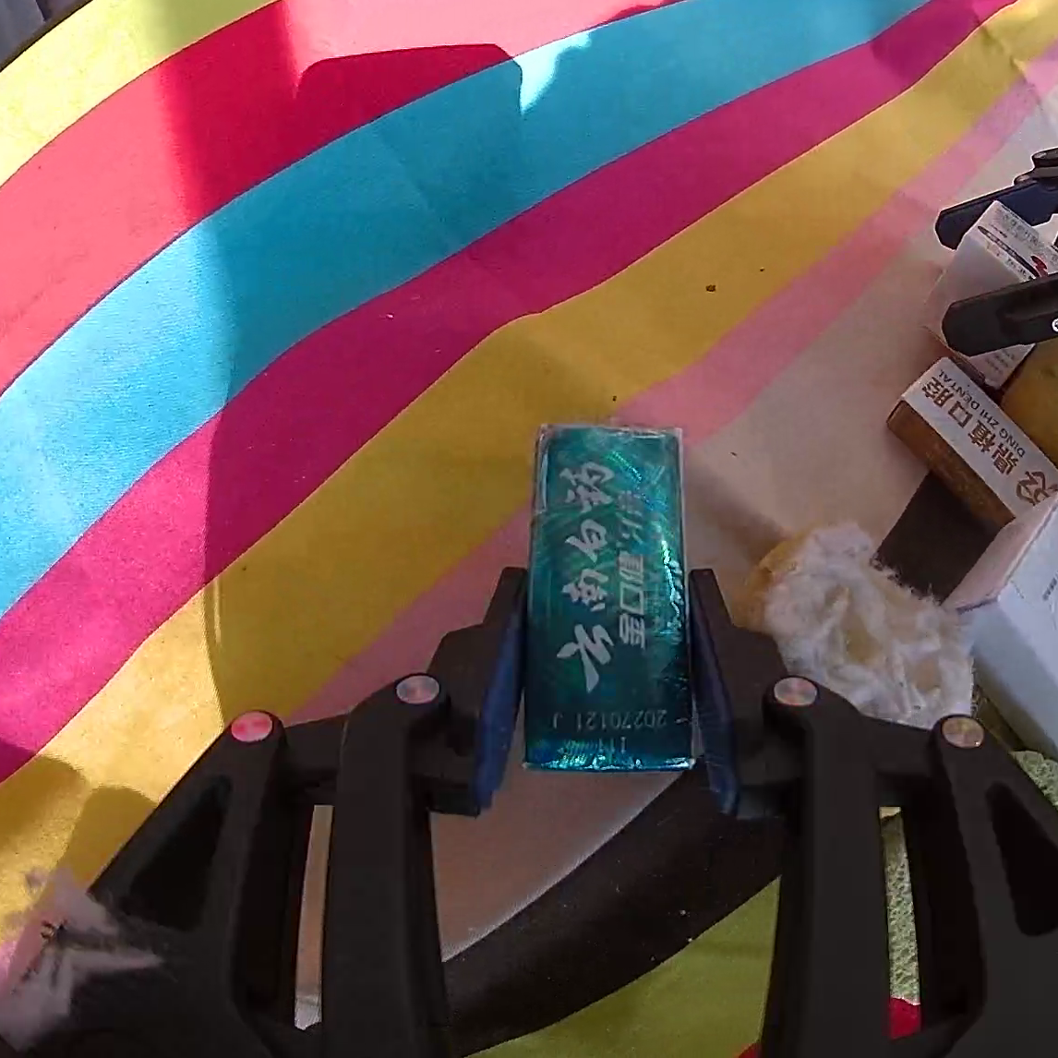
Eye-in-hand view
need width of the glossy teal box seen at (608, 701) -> 29 millimeters
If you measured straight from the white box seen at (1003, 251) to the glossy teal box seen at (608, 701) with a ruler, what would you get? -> 173 millimeters
